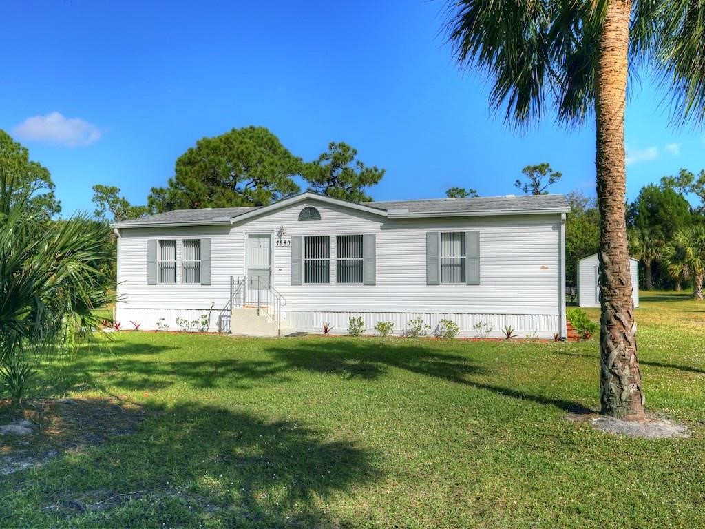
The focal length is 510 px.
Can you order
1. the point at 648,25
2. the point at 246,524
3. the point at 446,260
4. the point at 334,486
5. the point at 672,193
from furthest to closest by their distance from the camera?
the point at 672,193
the point at 446,260
the point at 648,25
the point at 334,486
the point at 246,524

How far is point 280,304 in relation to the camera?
15375 mm

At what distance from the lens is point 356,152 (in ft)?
110

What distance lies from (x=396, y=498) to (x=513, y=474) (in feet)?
3.57

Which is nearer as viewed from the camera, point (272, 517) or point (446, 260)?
point (272, 517)

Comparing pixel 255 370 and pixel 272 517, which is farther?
pixel 255 370

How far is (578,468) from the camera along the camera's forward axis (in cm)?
428

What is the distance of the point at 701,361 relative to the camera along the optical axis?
9648 millimetres

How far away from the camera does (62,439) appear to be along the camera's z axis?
16.3 ft

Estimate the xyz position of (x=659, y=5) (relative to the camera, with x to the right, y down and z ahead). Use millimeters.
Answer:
(3703, -3122, 6109)

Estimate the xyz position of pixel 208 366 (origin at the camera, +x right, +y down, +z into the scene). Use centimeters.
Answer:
(-273, 193, 961)

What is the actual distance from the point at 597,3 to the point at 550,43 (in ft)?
6.83

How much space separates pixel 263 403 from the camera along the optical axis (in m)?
6.64

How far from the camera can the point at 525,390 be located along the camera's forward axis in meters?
7.42

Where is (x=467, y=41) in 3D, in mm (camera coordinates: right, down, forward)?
(1545, -3002, 6820)

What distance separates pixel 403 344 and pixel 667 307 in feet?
56.7

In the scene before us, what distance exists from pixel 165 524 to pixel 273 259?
12470 mm

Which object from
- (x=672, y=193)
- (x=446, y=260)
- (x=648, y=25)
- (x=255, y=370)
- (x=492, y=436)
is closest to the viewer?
(x=492, y=436)

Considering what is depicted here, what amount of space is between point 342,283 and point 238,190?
2062cm

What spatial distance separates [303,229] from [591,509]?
1250 centimetres

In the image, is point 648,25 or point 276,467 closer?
point 276,467

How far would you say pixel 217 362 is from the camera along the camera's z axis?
10000 millimetres

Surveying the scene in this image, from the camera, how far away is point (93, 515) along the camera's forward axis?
3.40 metres
